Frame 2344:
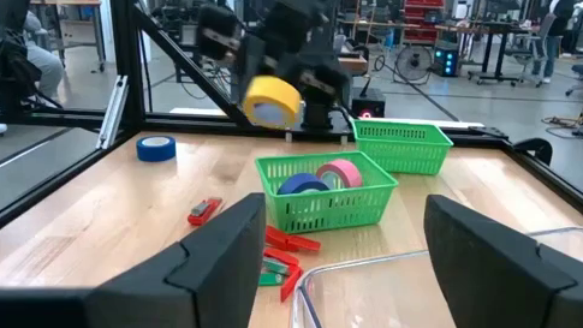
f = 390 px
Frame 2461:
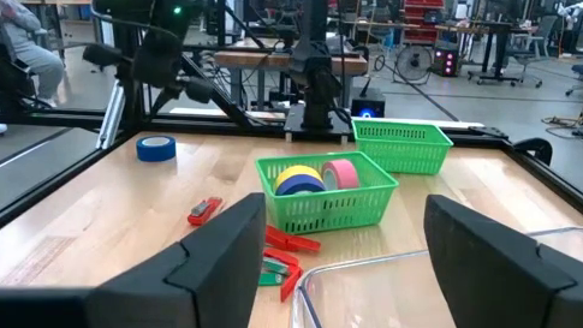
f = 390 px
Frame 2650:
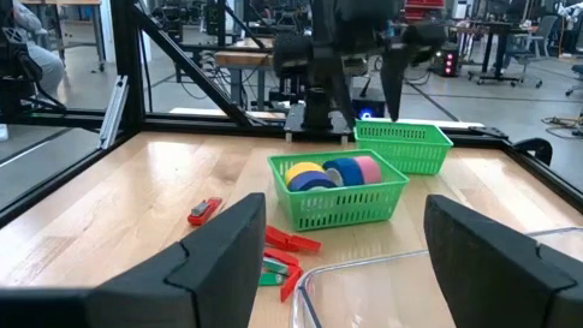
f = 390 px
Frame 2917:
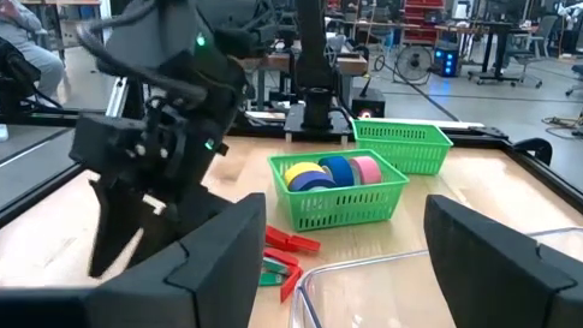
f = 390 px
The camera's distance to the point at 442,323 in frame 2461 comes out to 13 inches.
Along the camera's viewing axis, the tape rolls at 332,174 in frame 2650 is 19 inches out.
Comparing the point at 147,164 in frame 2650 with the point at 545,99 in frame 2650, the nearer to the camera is the point at 147,164 in frame 2650.
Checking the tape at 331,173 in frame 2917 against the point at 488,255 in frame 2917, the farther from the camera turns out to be the tape at 331,173 in frame 2917.
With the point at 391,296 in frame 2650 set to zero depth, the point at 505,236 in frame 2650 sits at -11 inches.
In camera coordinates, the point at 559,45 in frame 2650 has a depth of 171 inches.
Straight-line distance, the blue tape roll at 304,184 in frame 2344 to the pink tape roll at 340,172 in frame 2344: 2 inches.
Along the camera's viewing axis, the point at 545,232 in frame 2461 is 18 inches out.
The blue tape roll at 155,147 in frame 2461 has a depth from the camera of 25 inches.
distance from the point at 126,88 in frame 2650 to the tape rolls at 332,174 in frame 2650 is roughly 19 inches
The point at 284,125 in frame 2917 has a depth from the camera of 31 inches.
